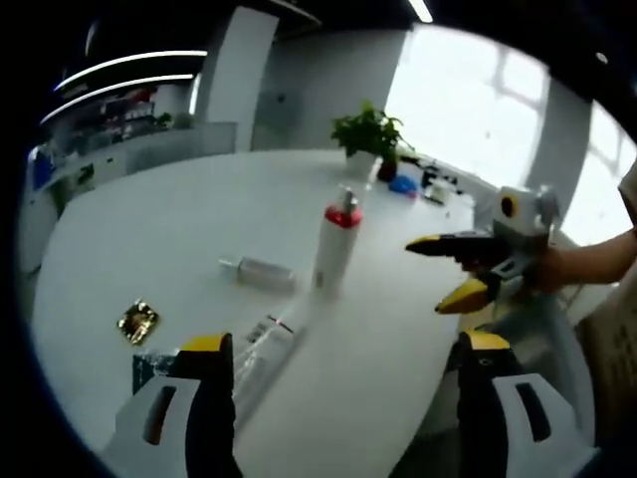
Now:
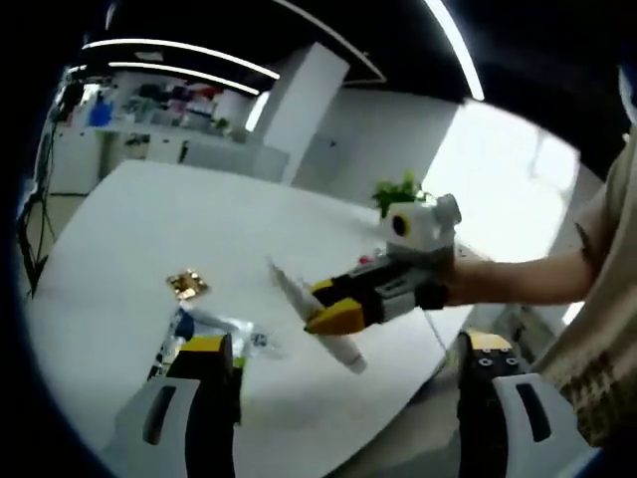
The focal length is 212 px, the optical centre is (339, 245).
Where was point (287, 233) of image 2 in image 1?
[242, 206]
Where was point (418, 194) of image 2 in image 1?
[383, 121]
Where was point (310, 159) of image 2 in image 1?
[262, 121]
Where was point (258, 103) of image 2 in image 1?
[194, 85]
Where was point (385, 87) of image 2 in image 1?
[322, 30]
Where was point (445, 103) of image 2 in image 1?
[391, 31]
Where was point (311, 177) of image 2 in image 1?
[265, 137]
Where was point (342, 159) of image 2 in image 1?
[295, 111]
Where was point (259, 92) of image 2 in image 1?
[193, 75]
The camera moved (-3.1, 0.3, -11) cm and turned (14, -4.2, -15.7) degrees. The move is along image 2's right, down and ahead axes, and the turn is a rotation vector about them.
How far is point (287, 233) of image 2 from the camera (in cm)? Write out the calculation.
Match in image 1: (242, 206)
Lens distortion: too large to triangulate
Depth: about 63.2 cm
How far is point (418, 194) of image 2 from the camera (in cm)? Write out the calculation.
Match in image 1: (383, 121)
Lens distortion: too large to triangulate
Depth: about 107.2 cm
